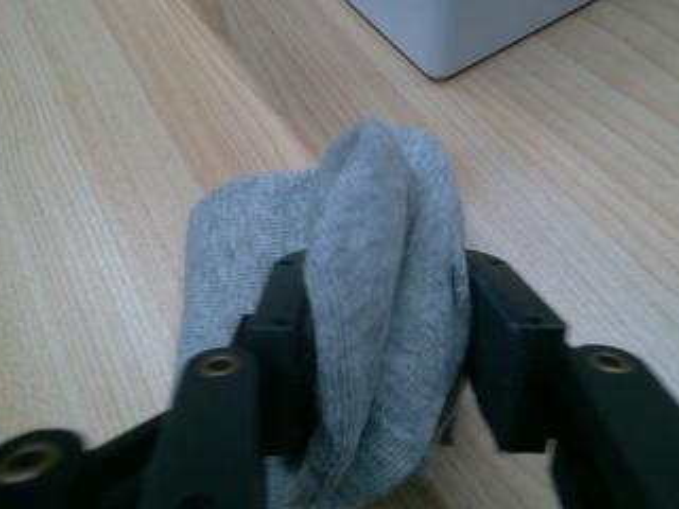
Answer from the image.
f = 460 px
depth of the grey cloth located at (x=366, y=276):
78 millimeters
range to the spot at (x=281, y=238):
113 millimeters
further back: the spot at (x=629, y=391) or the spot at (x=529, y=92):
The spot at (x=529, y=92)
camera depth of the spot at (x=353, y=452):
76 millimeters
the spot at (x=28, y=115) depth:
177 millimeters
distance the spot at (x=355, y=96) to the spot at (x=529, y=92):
60 millimeters
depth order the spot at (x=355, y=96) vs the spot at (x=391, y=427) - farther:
The spot at (x=355, y=96)
